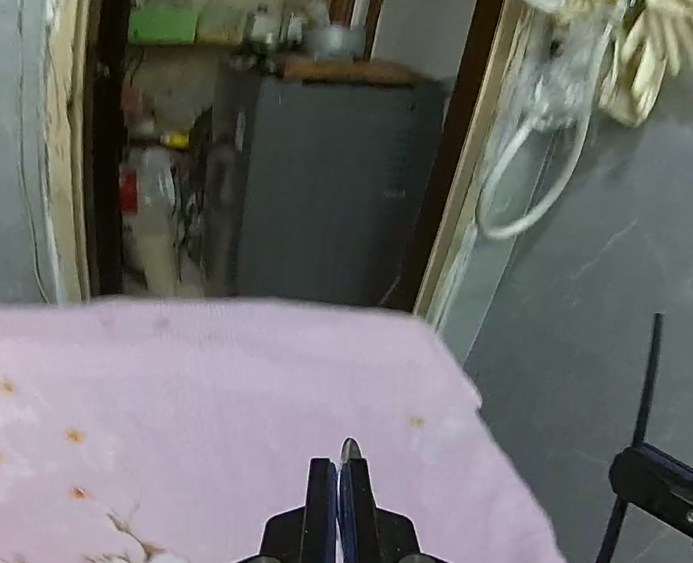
please estimate depth for pixel column 359, row 194
approx. 120.4 cm
Report the depth difference of pixel column 464, row 174 with respect to pixel column 19, row 248.
approx. 23.0 cm
Let me know the depth of pixel column 244, row 189.
approx. 110.0 cm
